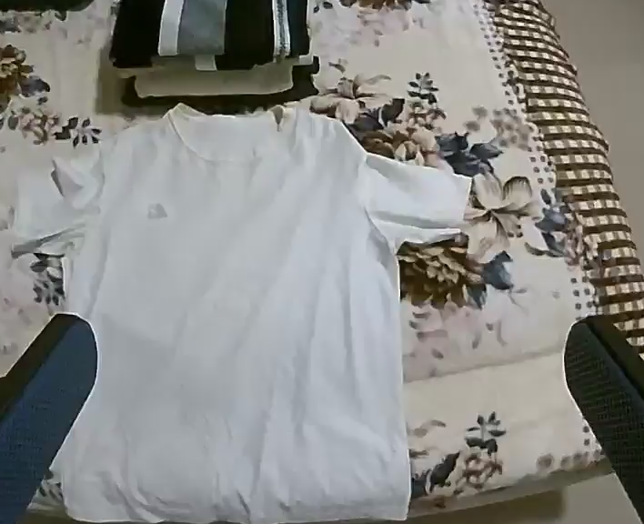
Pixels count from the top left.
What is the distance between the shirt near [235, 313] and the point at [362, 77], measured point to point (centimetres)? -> 44.9cm.
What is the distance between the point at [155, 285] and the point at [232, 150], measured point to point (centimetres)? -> 23.8cm.
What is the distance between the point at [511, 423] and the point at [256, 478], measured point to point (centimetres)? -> 34.3cm.
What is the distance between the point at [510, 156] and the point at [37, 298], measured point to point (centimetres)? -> 74.4cm.
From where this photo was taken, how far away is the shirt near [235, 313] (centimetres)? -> 72.3cm.
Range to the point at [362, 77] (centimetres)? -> 89.6cm.
